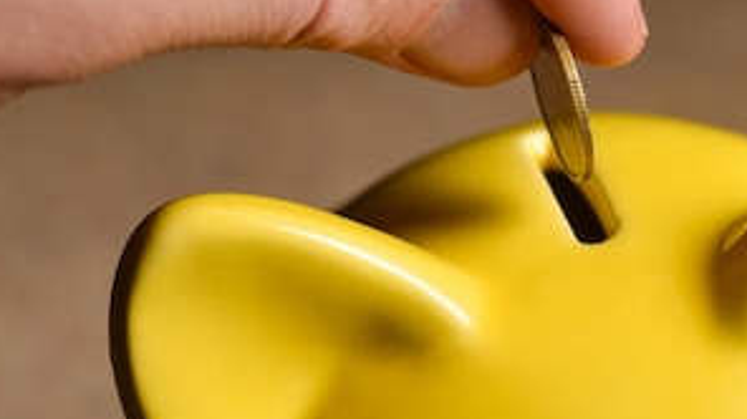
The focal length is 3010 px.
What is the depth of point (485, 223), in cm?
36.4
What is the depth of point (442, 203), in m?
0.37
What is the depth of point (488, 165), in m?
0.38
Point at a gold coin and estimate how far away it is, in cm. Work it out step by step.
Pixel: (564, 104)
Opposite edges: (546, 29), (581, 180)
Apparent size = sqrt((581 - 546)^2 + (180 - 29)^2) = 155 px
True size: about 1.9 cm
Distance = focal length * true size / apparent size = 3010 * 1.9 / 155 = 36.9 cm
